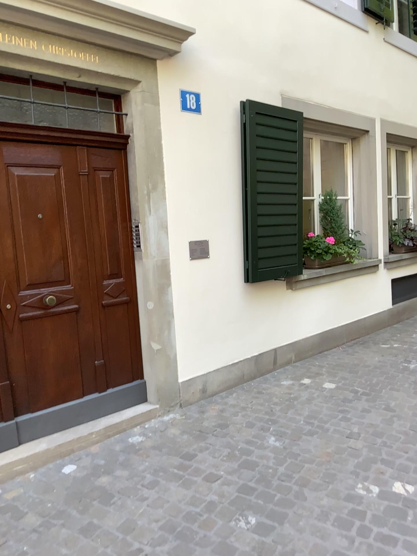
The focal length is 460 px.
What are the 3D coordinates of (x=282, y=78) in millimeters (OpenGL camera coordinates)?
(675, 1833, -4277)

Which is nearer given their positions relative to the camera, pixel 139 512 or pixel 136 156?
pixel 139 512

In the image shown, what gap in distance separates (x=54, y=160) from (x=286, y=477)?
2387mm

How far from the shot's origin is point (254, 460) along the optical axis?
108 inches

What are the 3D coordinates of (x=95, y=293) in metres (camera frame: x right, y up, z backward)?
(-0.80, -0.12, -3.24)

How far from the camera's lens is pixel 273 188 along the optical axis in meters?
4.07

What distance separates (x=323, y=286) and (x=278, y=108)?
1875 mm

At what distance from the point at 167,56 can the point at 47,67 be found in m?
0.88

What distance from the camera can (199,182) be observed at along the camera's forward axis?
11.9 ft

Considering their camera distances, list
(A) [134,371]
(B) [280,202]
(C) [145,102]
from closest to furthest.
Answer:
(C) [145,102] → (A) [134,371] → (B) [280,202]

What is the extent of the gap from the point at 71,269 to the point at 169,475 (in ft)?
4.78

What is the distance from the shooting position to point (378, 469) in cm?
263

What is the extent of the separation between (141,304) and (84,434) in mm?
956

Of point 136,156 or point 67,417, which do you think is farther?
point 136,156

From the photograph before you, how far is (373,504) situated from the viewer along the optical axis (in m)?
2.32

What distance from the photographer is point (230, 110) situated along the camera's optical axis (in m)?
3.80

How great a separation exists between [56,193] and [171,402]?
68.2 inches

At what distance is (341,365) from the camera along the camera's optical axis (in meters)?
4.37

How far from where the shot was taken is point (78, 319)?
10.4ft

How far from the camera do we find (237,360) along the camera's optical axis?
3977mm

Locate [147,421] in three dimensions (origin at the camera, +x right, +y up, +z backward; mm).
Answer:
(-442, -1040, -3318)

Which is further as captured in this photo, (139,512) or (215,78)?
(215,78)

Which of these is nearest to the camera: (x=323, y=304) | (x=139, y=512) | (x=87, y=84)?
(x=139, y=512)
